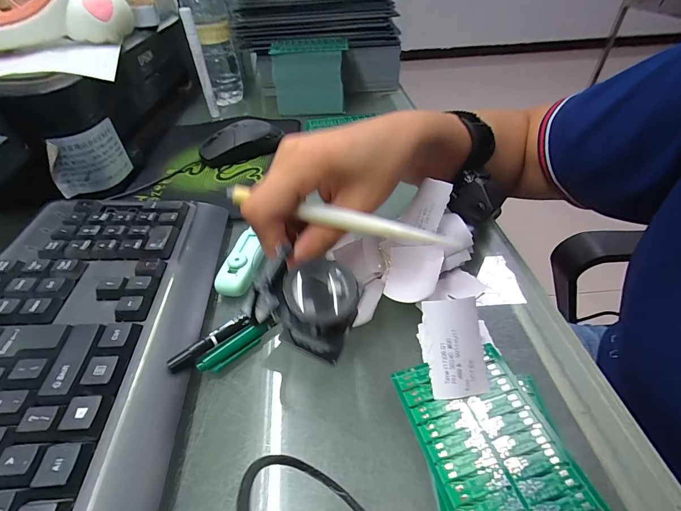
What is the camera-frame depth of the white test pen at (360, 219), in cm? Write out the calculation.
Edges: (227, 193), (466, 246)
Actual size parallel to the image plane ≈ 14.2 cm
Size in pixels = √((466 - 227)² + (246 - 193)²) = 245 px
Focal length ≈ 340 px
Distance = focal length × actual size / size in pixels = 340 × 14.2 / 245 = 19.7 cm
